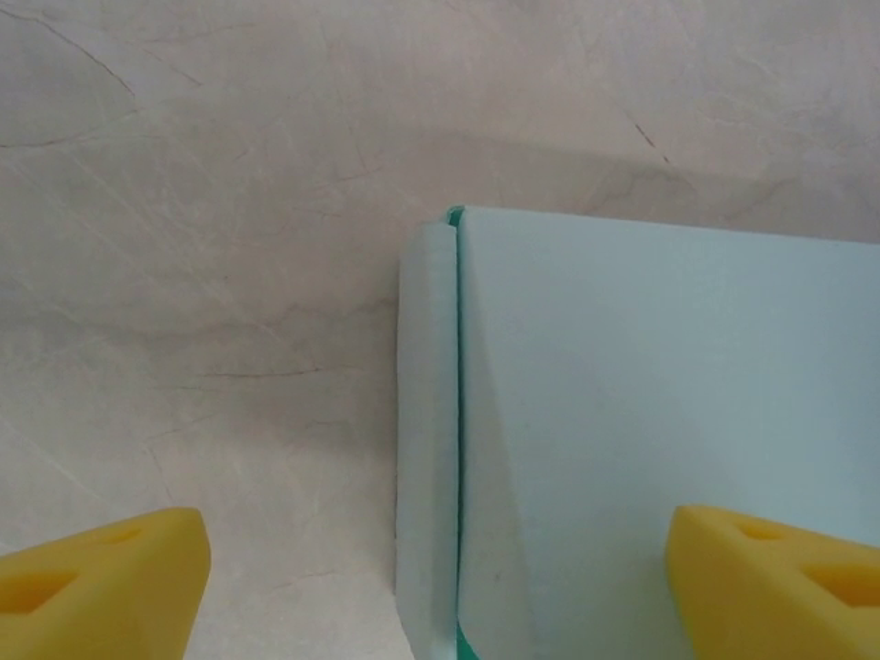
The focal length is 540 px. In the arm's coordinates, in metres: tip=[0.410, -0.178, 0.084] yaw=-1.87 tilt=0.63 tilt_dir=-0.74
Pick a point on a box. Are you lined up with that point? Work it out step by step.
Box: at (662, 413)
Spot straight below the gripper: (367, 479)
Offset right in the picture ~ 0.049 m
Offset up in the picture ~ 0.019 m
Picture right, in the arm's axes = (cos(yaw), sin(yaw)) = (cos(-1.87), sin(-1.87)) = (-0.295, -0.956)
Picture up, in the arm's axes = (-sin(yaw), cos(yaw)) = (0.956, -0.295)
Move = offset right * picture right + offset up * picture up = 0.049 * (-0.295, -0.956) + 0.019 * (0.956, -0.295) = (0.004, -0.052) m
Target = tip + move = (0.410, -0.178) + (0.004, -0.052) = (0.414, -0.230) m
Distance to move = sqrt(0.004**2 + (-0.052)**2) = 0.052 m
Lined up (within 0.02 m)? 0.052 >= 0.02, so no
